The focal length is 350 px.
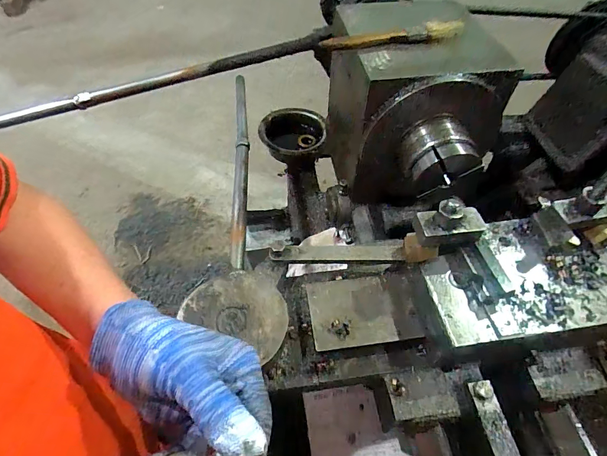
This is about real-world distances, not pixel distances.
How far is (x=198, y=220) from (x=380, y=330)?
131.6 centimetres

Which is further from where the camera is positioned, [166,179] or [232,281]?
[166,179]

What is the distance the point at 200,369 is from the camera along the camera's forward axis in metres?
0.196

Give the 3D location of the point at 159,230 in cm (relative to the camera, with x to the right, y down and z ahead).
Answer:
(-60.7, 0.9, 149.8)

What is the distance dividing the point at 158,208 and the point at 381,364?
57.96 inches

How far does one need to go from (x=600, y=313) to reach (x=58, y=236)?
44.4 centimetres

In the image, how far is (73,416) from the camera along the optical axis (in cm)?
24.5

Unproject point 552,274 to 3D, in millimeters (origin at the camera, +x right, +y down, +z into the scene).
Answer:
(219, 41, 313)

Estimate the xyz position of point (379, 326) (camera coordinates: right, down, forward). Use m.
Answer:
(0.070, 0.090, 0.325)

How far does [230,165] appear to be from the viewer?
1.809 metres

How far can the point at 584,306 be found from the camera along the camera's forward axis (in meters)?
0.297

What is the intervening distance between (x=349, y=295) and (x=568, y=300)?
0.607 feet

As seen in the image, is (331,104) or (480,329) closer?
(480,329)

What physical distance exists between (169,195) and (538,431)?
168.5 cm

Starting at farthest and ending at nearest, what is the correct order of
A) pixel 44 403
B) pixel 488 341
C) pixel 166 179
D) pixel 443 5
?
pixel 166 179, pixel 443 5, pixel 488 341, pixel 44 403

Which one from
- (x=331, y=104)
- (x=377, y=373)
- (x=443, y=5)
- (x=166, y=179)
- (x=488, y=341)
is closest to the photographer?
(x=488, y=341)

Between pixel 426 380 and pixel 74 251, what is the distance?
311mm

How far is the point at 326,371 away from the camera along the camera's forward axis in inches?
12.38

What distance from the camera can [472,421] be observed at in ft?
1.470

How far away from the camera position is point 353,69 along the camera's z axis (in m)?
0.477

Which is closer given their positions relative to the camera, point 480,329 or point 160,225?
point 480,329

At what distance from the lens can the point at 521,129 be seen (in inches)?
21.97

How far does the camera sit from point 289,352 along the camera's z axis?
328 millimetres
